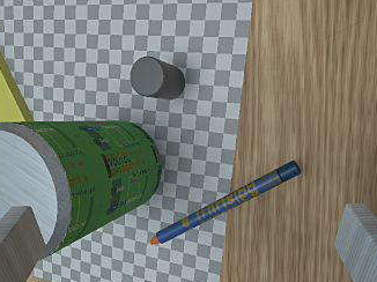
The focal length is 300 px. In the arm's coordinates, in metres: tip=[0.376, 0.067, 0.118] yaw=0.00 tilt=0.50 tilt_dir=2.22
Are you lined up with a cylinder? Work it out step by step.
Cylinder: at (156, 79)
Going straight down, the gripper lands at: (244, 171)
Offset right in the picture ≈ -0.051 m
Offset up in the picture ≈ 0.064 m
Picture right, in the arm's axes = (cos(yaw), sin(yaw)) = (cos(0.00), sin(0.00)) = (1.000, 0.000)
Picture up, in the arm's axes = (-sin(yaw), cos(yaw)) = (0.000, 1.000)
Move = offset right × picture right + offset up × picture up = -0.051 × (1.000, 0.000) + 0.064 × (0.000, 1.000) = (-0.051, 0.064) m
New position = tip + move = (0.376, 0.067) + (-0.051, 0.064) = (0.325, 0.131) m
Length of the move = √((-0.051)² + 0.064²) = 0.082 m
Lined up (within 0.02 m)? 0.082 ≥ 0.02, so no
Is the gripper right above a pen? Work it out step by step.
Pen: at (228, 202)
Going straight down, the gripper lands at: (244, 171)
Offset right in the picture ≈ -0.010 m
Offset up in the picture ≈ -0.022 m
Picture right, in the arm's axes = (cos(yaw), sin(yaw)) = (cos(0.00), sin(0.00)) = (1.000, 0.000)
Picture up, in the arm's axes = (-sin(yaw), cos(yaw)) = (0.000, 1.000)
Move = offset right × picture right + offset up × picture up = -0.010 × (1.000, 0.000) + (-0.022) × (0.000, 1.000) = (-0.010, -0.022) m
New position = tip + move = (0.376, 0.067) + (-0.010, -0.022) = (0.366, 0.045) m
Length of the move = √((-0.010)² + (-0.022)²) = 0.024 m
Lined up (within 0.02 m)? 0.024 ≥ 0.02, so no
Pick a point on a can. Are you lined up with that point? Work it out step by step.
Can: at (58, 175)
Going straight down, the gripper lands at: (244, 171)
Offset right in the picture ≈ -0.069 m
Offset up in the picture ≈ 0.013 m
Picture right, in the arm's axes = (cos(yaw), sin(yaw)) = (cos(0.00), sin(0.00)) = (1.000, 0.000)
Picture up, in the arm's axes = (-sin(yaw), cos(yaw)) = (0.000, 1.000)
Move = offset right × picture right + offset up × picture up = -0.069 × (1.000, 0.000) + 0.013 × (0.000, 1.000) = (-0.069, 0.013) m
New position = tip + move = (0.376, 0.067) + (-0.069, 0.013) = (0.307, 0.080) m
Length of the move = √((-0.069)² + 0.013²) = 0.070 m
Lined up (within 0.02 m)? 0.070 ≥ 0.02, so no
